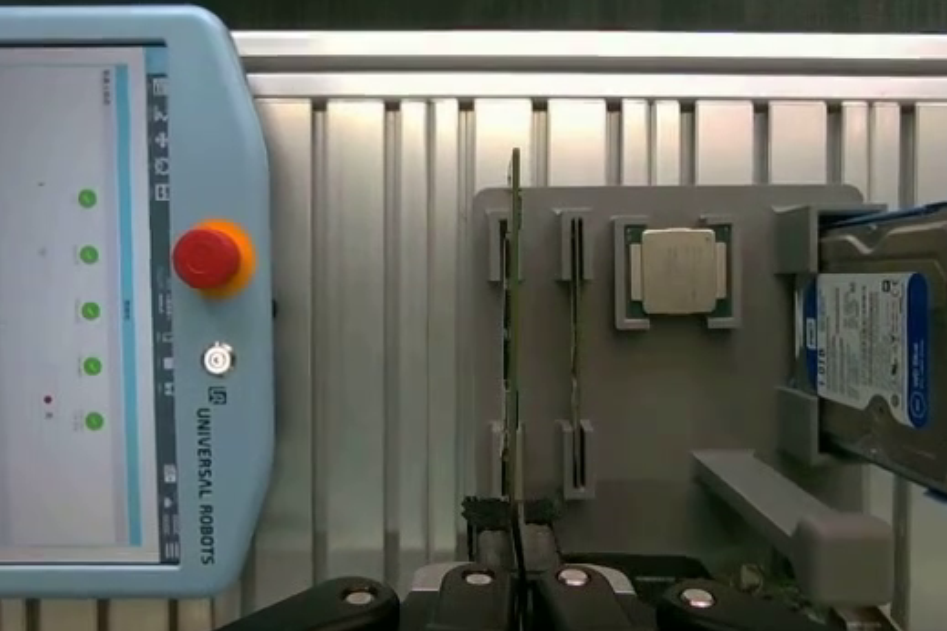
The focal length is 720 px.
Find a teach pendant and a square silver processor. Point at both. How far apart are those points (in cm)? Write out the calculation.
Teach pendant: pixel (64, 298), depth ≈ 35.9 cm
Square silver processor: pixel (681, 270), depth ≈ 36.6 cm
Offset across the image ≈ 31.2 cm
Depth offset = 36.6 − 35.9 = 0.7 cm
Straight-line distance = √(offset across the image² + depth offset²) = √(31.2² + 0.7²) = 31.2 cm
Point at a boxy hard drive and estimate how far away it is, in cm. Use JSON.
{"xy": [893, 352], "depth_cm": 28.5}
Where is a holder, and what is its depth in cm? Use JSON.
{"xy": [665, 434], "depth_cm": 38.1}
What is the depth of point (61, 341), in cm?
36.0
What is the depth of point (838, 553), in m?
0.24
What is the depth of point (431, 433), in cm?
39.2
